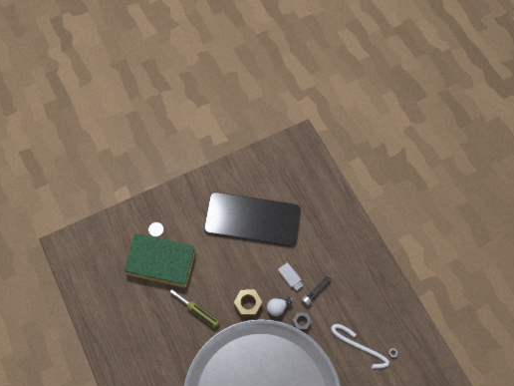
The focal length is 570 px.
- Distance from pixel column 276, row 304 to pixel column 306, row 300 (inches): 2
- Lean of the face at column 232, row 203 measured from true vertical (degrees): 90
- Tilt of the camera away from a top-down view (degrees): 23
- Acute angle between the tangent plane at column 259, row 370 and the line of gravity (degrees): 90
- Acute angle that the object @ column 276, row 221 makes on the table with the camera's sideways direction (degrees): 8
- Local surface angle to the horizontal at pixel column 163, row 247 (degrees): 0
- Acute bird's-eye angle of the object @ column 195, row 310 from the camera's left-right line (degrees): 36
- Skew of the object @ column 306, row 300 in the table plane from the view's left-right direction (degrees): 46
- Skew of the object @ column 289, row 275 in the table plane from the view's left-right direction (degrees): 53
